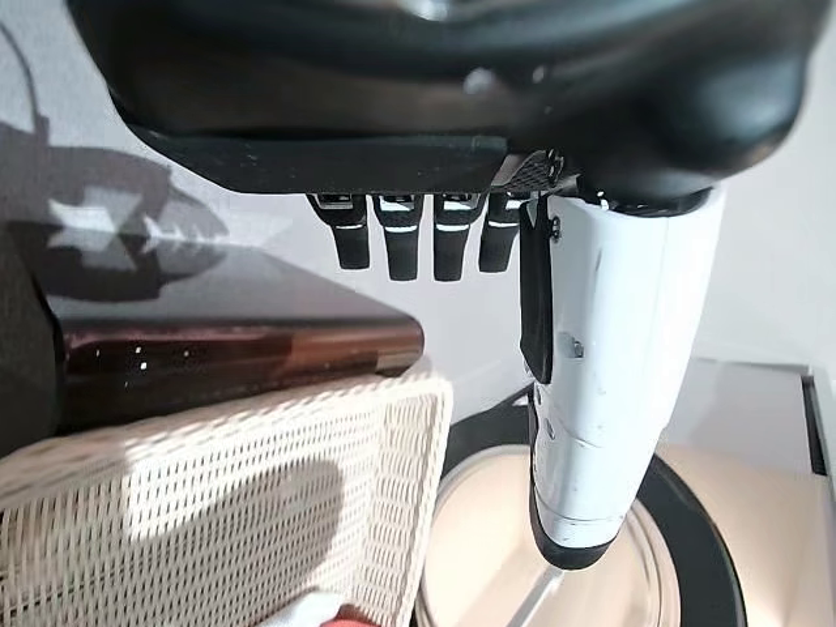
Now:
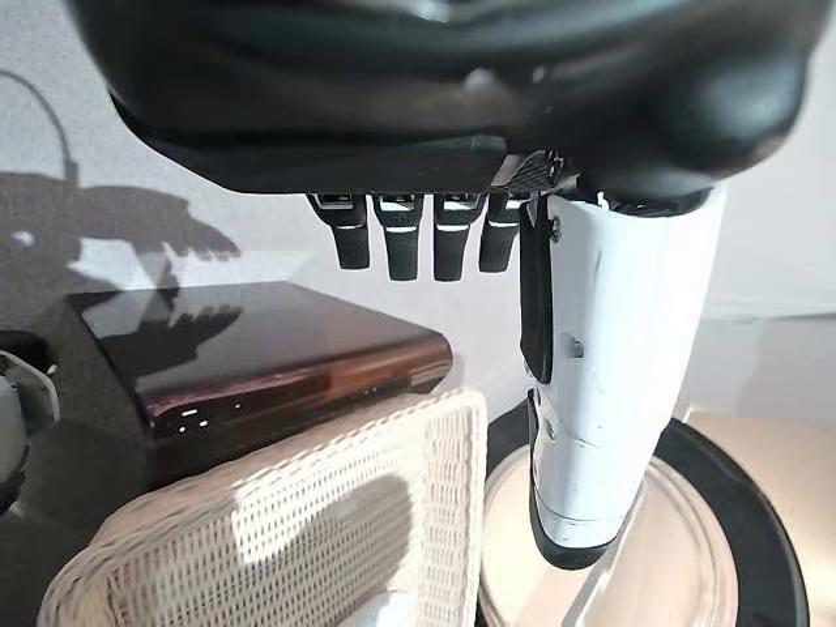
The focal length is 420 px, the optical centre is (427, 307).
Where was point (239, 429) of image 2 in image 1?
[176, 380]
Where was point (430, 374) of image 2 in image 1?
[398, 359]
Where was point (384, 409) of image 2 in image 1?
[345, 384]
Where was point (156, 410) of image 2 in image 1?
[74, 341]
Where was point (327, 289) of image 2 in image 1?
[301, 262]
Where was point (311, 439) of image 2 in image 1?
[258, 403]
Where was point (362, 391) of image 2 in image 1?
[324, 364]
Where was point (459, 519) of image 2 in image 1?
[407, 517]
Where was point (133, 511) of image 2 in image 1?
[28, 452]
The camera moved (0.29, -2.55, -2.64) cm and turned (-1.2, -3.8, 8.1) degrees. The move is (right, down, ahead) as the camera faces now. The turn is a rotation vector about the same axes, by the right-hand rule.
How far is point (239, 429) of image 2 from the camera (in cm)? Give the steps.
In image 1: (176, 380)
Lens distortion: small
With the camera's turn undone = (176, 380) rotated by (1.2, 3.8, -8.1) degrees = (225, 400)
Shift in y = 400 - 429 = -29 px
Pixels from centre = 400 - 307 = 93 px
Depth = (focal length · move down - pixels from centre · move ahead) / shift = (420 · (-2.55) - 93 · (-2.64)) / (-29) = (-1071 - (-245.52)) / (-29) = -825.48 / (-29) = 28.5 cm
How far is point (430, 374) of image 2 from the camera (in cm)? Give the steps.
In image 1: (398, 359)
Lens distortion: small
With the camera's turn undone = (398, 359) rotated by (1.2, 3.8, -8.1) degrees = (433, 352)
Shift in y = 352 - 374 = -22 px
Pixels from centre = 352 - 307 = 45 px
Depth = (focal length · move down - pixels from centre · move ahead) / shift = (420 · (-2.55) - 45 · (-2.64)) / (-22) = (-1071 - (-118.8)) / (-22) = -952.2 / (-22) = 43.3 cm
